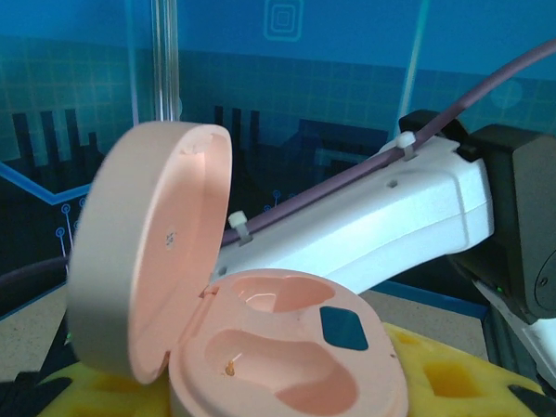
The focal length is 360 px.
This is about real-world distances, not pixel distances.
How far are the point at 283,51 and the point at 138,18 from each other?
29.1 centimetres

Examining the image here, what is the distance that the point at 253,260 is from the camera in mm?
169

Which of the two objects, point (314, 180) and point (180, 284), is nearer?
point (180, 284)

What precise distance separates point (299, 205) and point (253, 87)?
592 millimetres

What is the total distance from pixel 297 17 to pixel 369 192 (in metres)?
0.58

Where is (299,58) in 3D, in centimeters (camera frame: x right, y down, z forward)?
(4.0, -28.0, 67.6)

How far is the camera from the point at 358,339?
6.5cm

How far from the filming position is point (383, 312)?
63.0 centimetres

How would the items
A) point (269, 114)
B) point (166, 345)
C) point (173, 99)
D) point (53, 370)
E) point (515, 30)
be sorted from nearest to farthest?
point (166, 345)
point (53, 370)
point (515, 30)
point (269, 114)
point (173, 99)

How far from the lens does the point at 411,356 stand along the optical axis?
2.66 inches

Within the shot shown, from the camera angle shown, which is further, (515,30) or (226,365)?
(515,30)

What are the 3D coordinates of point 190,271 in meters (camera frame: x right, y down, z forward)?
(-0.020, 0.014, 0.083)

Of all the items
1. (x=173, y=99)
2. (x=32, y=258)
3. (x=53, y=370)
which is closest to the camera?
(x=53, y=370)

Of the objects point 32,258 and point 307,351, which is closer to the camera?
point 307,351

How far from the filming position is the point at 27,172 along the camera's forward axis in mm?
568

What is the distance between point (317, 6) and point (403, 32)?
157 mm

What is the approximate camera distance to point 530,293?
18.8 centimetres

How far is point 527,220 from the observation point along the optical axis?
168mm

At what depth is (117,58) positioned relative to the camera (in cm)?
67.7

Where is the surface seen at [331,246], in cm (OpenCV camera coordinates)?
(2.6, 1.8, 17.2)

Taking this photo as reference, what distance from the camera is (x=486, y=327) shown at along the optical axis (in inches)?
24.29

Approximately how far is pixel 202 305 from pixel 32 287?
0.68 meters

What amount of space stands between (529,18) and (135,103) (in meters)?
0.70
